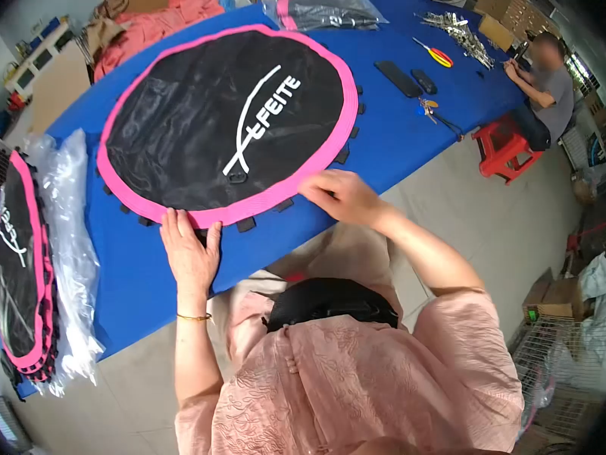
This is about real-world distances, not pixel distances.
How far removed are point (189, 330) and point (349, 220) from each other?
327mm

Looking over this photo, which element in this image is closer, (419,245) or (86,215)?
(419,245)

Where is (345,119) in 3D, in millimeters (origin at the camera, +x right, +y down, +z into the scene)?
(101, -249, 496)

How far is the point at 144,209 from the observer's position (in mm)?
417

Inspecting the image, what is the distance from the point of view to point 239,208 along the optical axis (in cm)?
42.8

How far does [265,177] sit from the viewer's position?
17.78 inches

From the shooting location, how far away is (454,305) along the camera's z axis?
0.28 m

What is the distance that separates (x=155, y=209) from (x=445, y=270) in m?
0.56

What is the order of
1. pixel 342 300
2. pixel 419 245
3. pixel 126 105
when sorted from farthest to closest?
pixel 126 105
pixel 342 300
pixel 419 245

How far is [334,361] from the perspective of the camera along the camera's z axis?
0.23 metres

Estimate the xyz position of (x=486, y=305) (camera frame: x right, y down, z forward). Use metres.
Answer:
(0.279, 0.117, 0.258)

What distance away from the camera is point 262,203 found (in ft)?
1.40

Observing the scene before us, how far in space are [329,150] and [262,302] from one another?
37.6 cm

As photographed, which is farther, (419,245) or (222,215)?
(222,215)

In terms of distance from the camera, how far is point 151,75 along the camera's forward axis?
0.52 meters

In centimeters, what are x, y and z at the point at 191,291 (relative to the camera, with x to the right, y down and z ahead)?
(-18.6, 10.9, 35.1)

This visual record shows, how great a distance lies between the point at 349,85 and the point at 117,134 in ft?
2.13

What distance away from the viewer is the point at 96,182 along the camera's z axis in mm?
423

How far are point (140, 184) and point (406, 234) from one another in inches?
21.85

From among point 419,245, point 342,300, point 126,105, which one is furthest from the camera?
point 126,105

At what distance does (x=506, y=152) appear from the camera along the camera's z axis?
129.7 centimetres

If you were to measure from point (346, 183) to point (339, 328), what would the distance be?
0.709 ft

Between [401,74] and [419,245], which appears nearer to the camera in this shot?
[419,245]
